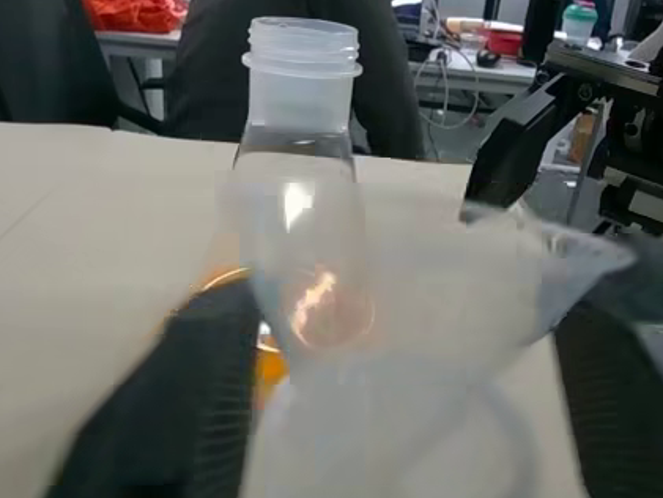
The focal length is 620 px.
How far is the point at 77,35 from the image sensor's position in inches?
46.51

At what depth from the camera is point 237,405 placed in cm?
7.8

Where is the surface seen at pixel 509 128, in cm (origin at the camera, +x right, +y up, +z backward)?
(5.4, 3.6, -18.5)

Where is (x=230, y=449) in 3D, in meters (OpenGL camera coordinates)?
(-0.012, -0.025, -0.076)

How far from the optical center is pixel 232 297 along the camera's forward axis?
0.096 metres

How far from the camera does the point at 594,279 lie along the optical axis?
0.315 ft

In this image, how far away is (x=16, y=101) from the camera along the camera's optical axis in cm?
101.2

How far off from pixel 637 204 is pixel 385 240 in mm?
104

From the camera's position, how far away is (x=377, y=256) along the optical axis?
0.114 metres

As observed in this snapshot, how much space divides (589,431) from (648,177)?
0.120 meters

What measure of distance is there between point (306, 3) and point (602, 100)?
2.446 ft

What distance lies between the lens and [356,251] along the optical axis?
11.5 cm

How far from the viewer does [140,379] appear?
2.92 inches

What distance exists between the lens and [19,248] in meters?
0.399

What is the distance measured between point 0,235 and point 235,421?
1.283 ft

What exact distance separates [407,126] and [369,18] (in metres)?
0.155

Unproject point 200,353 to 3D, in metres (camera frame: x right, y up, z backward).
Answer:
(-0.016, -0.013, -0.077)
